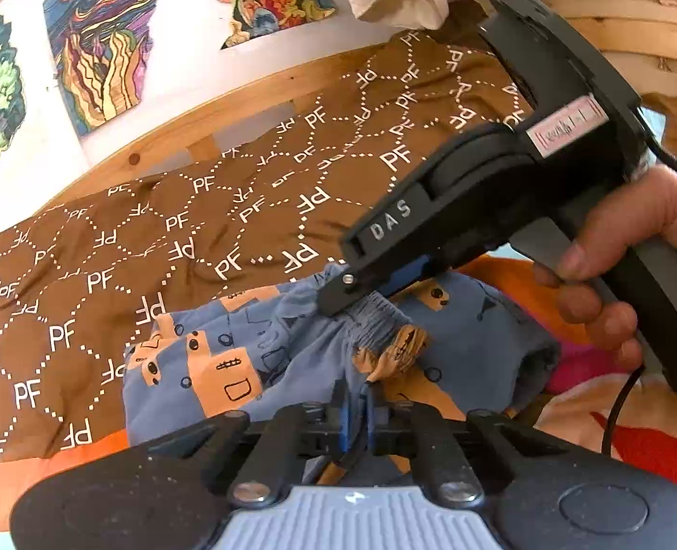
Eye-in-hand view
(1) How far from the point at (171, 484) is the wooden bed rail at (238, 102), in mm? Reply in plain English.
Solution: Straight-line distance, the wooden bed rail at (238, 102) to the point at (171, 484): 575 mm.
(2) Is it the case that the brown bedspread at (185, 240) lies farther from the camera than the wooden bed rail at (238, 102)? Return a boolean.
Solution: false
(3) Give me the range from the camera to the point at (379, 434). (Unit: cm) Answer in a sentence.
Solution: The point at (379, 434) sits 8.8 cm from the camera.
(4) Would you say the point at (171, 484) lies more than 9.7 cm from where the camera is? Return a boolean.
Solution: false
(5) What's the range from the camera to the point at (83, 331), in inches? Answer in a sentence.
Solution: In camera coordinates, the point at (83, 331) has a depth of 10.8 in.
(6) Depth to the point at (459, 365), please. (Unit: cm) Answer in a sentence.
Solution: The point at (459, 365) is at a depth of 16.8 cm.
